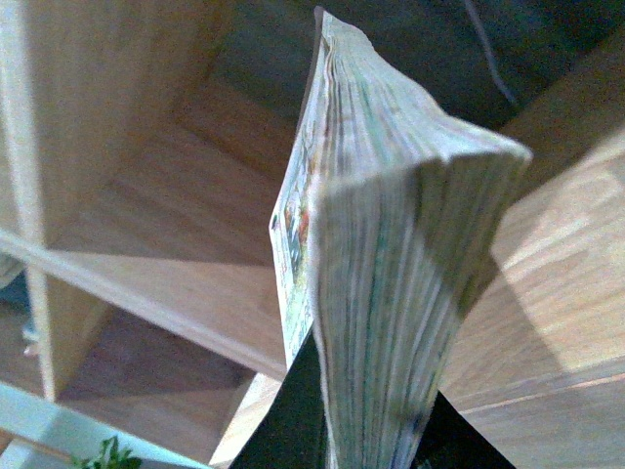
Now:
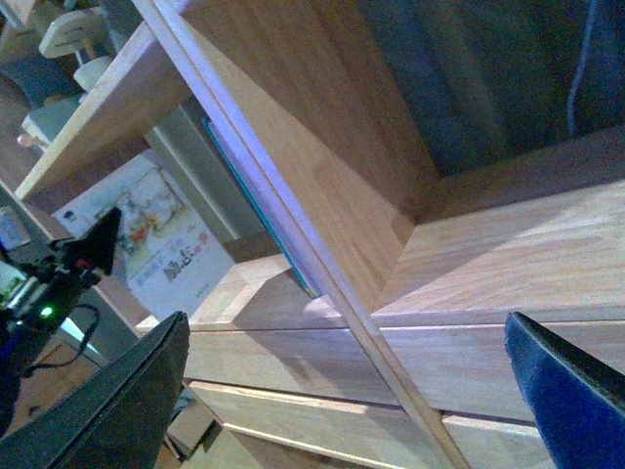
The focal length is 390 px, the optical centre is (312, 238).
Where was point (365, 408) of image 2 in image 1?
out of view
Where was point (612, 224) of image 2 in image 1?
[593, 227]
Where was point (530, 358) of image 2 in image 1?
on the gripper
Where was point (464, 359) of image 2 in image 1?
[508, 432]
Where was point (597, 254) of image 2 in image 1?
[589, 279]
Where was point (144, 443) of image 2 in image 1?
on the gripper
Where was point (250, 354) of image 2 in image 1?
hidden
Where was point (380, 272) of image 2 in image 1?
hidden
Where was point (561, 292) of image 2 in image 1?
[566, 347]
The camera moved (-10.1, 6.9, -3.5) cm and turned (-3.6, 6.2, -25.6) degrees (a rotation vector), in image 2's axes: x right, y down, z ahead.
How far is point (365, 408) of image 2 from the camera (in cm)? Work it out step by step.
Match in image 1: out of view, so can't triangulate
Depth ≈ 54.9 cm
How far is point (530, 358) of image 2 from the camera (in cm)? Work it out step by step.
Match in image 1: it moves with the camera, so can't triangulate
Depth ≈ 9.0 cm
